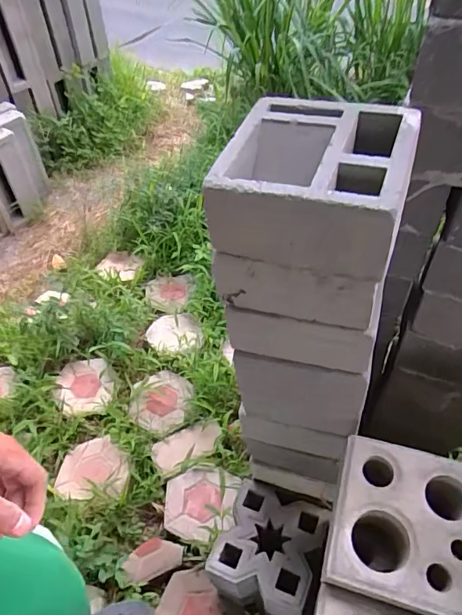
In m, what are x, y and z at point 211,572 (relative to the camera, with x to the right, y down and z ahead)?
(-0.037, 0.511, 0.887)

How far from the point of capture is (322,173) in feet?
1.588

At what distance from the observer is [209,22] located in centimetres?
208.9

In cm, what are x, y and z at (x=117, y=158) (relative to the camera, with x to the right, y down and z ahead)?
(-52.6, -69.3, 213.6)

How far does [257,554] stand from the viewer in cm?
89.7

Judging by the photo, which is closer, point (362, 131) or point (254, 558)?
point (362, 131)

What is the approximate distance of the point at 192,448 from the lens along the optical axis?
1231mm

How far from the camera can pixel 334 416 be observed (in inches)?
28.80

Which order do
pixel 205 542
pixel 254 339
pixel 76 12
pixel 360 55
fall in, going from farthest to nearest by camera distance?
pixel 360 55 → pixel 76 12 → pixel 205 542 → pixel 254 339

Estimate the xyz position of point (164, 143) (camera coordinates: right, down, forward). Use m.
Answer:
(-0.375, -0.929, 2.604)

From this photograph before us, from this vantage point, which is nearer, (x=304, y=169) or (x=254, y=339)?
(x=304, y=169)

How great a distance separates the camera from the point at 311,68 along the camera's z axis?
82.51 inches

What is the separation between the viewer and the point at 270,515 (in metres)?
0.950

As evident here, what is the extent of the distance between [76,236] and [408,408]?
146.3 cm

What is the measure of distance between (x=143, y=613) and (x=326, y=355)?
710mm

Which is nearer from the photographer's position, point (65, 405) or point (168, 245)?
point (65, 405)

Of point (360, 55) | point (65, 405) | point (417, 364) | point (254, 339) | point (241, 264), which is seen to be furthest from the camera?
point (360, 55)

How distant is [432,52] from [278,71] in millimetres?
1846

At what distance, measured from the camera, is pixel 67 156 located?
87.06 inches

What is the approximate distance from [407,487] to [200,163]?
4.692 feet

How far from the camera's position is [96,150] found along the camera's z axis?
2227mm

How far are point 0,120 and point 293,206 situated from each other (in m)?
1.853

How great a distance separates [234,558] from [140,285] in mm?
1005
